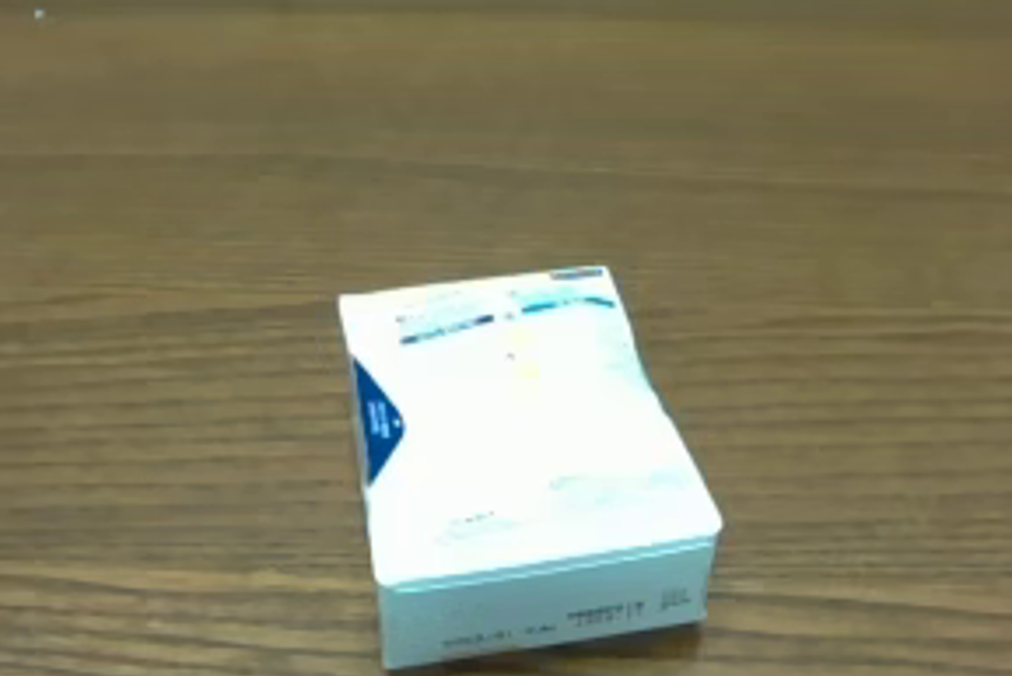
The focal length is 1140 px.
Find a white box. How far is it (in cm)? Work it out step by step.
Location: (541, 513)
Endpoints: (361, 483), (681, 443)
Apparent size = sqrt((681 - 361)**2 + (483 - 443)**2) = 322 px
Actual size ~ 7.7 cm
Distance from the camera = focal length * actual size / apparent size = 1140 * 7.7 / 322 = 27.3 cm
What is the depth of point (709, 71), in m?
0.537
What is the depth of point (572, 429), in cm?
28.2
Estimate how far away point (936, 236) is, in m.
0.428
